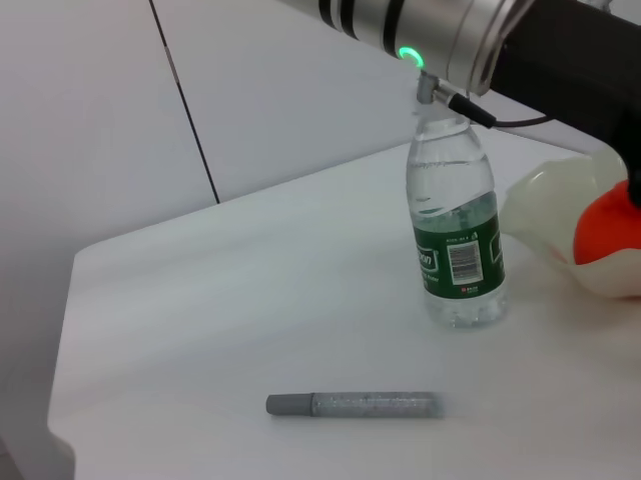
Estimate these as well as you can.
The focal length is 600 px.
How long do you think the grey art knife seen at <352, 404> is? [centimetres] Roughly is fine. Answer: 11 cm
What's the depth of the bottle seen at <457, 240> in this frame? [centimetres] Roughly is fine. Answer: 41 cm
If you stretched a string from the pale fruit plate seen at <546, 216> straight to the bottle seen at <457, 240>, how long would it be? [centimetres] Roughly is fine. Answer: 15 cm
Of the pale fruit plate seen at <546, 216> and the orange seen at <606, 235>, which is a longer way from the camera? Answer: The pale fruit plate
What's the camera depth reading for the grey art knife seen at <352, 404>? [centimetres] Roughly is fine. Answer: 38 cm
